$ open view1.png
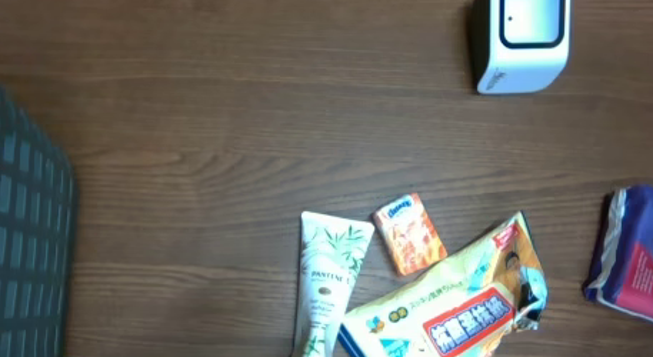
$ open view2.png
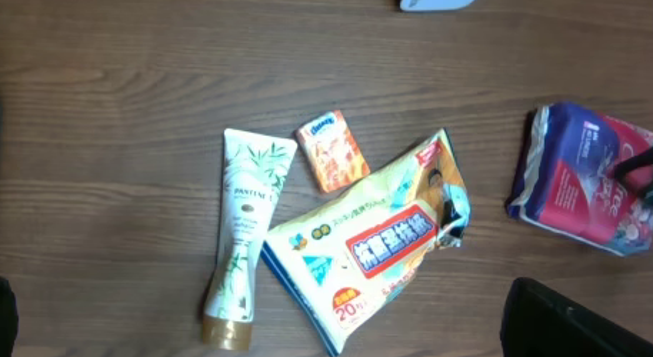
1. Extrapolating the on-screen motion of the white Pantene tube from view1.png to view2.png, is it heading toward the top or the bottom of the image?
the top
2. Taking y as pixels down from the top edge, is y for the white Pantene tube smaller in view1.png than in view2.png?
no
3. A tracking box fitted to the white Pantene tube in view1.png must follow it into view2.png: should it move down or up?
up
